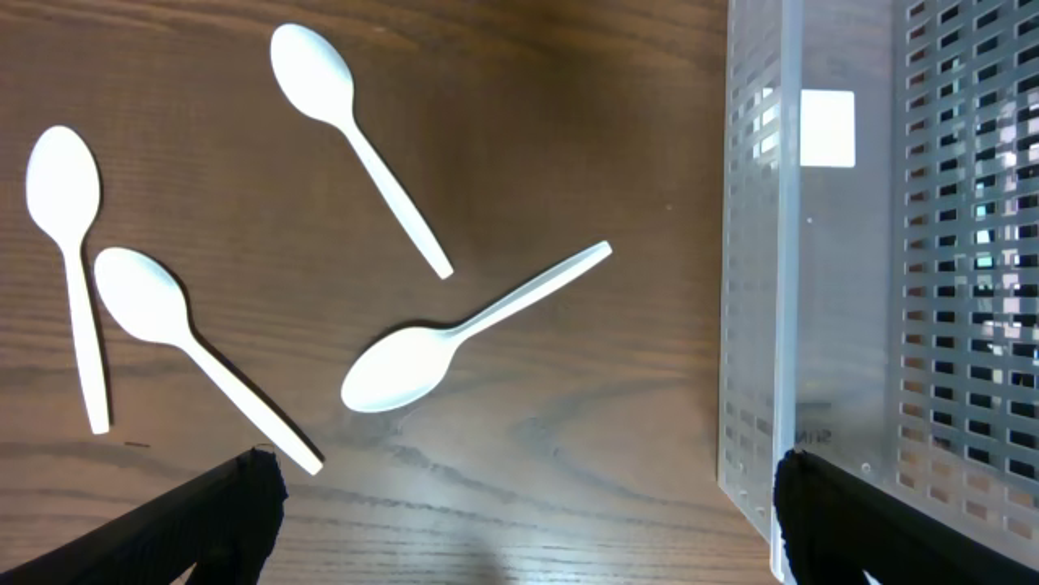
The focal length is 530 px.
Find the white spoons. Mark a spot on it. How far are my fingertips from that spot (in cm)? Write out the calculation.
Where the fingertips would meet: pixel (519, 480), depth ≈ 9.5 cm
White spoons: pixel (390, 372), depth ≈ 29.4 cm
Forward = object depth − fingertip depth = 29.4 − 9.5 = 19.9 cm
Right of the fingertips ≈ -7.4 cm
Down from the fingertips ≈ 1.1 cm
Straight-line distance = √(forward² + right² + down²) = √(19.9² + (-7.4)² + 1.1²) = 21.3 cm
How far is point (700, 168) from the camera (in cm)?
30.7
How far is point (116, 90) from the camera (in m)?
0.29
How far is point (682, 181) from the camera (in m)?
0.31
